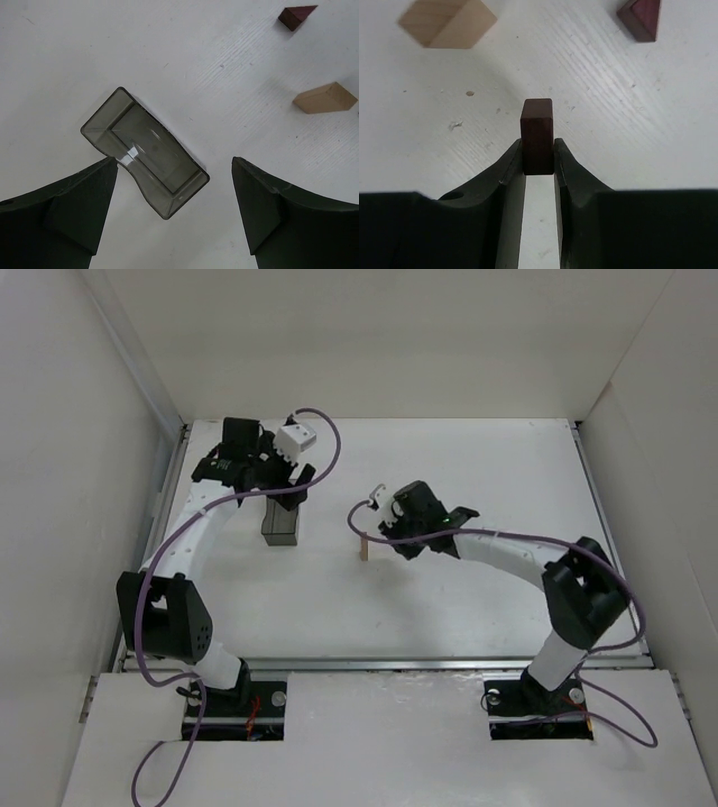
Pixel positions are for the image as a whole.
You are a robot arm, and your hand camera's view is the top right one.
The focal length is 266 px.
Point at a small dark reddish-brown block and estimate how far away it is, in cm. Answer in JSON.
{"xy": [538, 122], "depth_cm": 12.1}
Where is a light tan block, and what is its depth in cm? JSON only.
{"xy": [449, 11], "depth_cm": 10.4}
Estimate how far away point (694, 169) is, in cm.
23.0
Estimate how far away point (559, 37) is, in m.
0.195
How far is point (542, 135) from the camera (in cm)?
12.2
